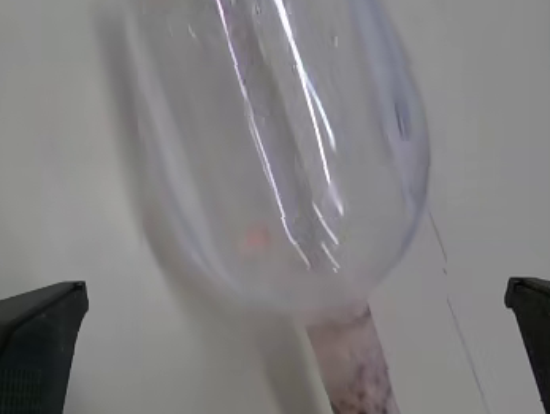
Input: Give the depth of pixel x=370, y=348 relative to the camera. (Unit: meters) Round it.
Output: ~0.14 meters.
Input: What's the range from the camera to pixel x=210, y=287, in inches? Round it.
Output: ~6 inches.
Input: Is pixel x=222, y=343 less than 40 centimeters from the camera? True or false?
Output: True.
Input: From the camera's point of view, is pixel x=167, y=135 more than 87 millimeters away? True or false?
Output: True.
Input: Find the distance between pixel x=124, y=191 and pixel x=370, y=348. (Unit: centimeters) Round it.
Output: ~7 centimeters.
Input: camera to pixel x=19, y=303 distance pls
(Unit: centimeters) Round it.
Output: ~8 centimeters.
